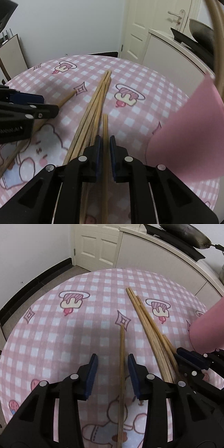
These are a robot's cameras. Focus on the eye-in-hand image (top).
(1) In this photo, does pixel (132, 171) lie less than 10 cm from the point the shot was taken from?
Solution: yes
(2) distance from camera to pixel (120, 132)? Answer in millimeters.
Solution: Looks like 136 mm.
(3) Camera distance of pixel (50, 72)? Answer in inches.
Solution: Roughly 7.5 in from the viewpoint.
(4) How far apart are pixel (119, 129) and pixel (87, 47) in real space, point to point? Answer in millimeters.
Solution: Somewhere around 1484 mm.
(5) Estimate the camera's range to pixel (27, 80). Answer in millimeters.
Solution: It's roughly 170 mm from the lens.
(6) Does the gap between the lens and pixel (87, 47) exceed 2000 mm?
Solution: no
